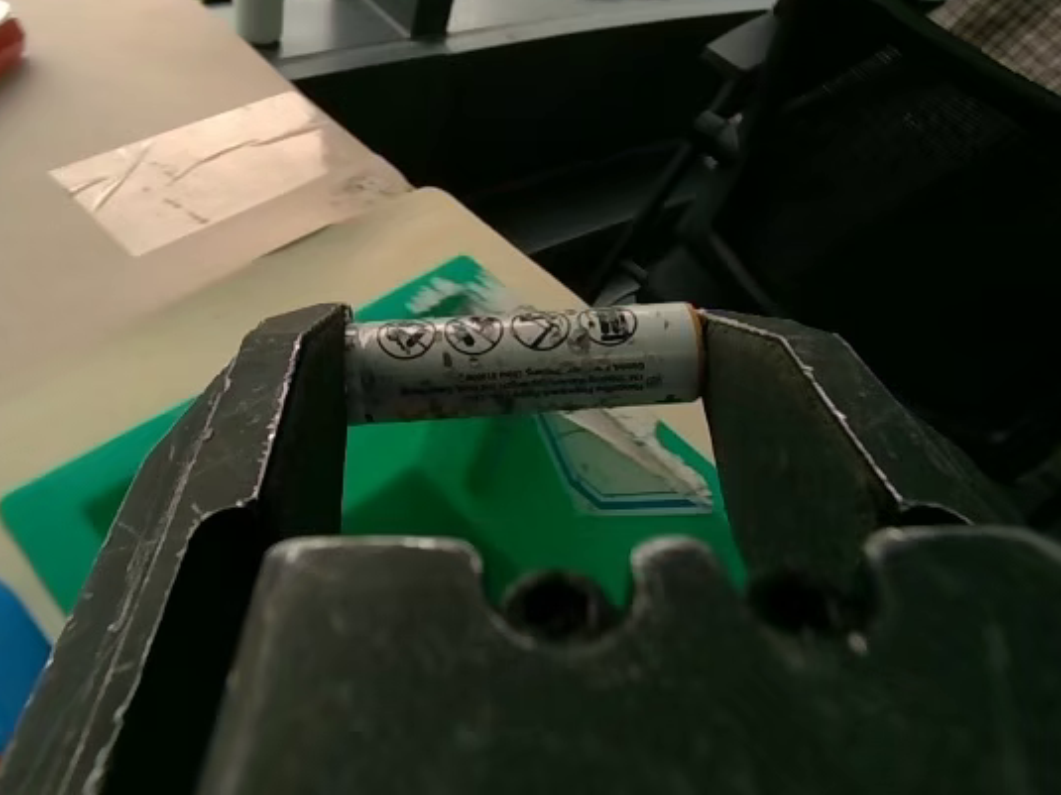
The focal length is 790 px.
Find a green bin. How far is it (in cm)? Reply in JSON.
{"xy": [68, 510], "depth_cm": 14.2}
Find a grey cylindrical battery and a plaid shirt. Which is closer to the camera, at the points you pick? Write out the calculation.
Grey cylindrical battery: at (526, 363), depth ~ 10.3 cm
Plaid shirt: at (1038, 6), depth ~ 65.0 cm
Depths: 10.3 < 65.0
Answer: grey cylindrical battery
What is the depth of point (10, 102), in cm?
29.8
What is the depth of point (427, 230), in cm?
29.0
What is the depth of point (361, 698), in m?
0.051
